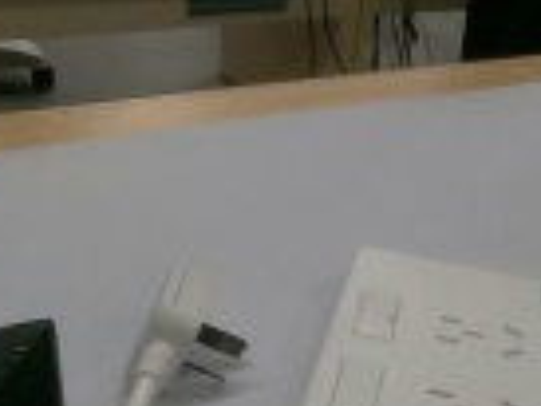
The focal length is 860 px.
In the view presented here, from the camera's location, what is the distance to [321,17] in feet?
5.683

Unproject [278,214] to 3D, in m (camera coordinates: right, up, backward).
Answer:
(0.005, -0.007, -0.424)

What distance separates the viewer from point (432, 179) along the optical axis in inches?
18.53

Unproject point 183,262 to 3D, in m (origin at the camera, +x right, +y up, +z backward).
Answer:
(-0.037, -0.027, -0.379)

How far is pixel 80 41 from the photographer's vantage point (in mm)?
2410

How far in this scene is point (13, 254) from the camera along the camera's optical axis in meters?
0.373

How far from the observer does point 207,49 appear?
241.5 centimetres

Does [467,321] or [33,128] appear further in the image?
[33,128]

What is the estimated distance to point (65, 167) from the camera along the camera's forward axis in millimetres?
448

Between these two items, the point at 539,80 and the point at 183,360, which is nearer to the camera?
the point at 183,360

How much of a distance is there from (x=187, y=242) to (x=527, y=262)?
16.0 centimetres

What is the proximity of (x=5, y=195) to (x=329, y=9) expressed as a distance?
4.537ft

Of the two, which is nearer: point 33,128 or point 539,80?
point 33,128

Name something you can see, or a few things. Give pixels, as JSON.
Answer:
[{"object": "plug", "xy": [191, 340]}]

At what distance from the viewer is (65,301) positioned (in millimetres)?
346

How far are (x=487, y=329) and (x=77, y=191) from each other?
0.714ft

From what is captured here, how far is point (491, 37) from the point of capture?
4.873 feet

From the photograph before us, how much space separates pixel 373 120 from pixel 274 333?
23.5cm
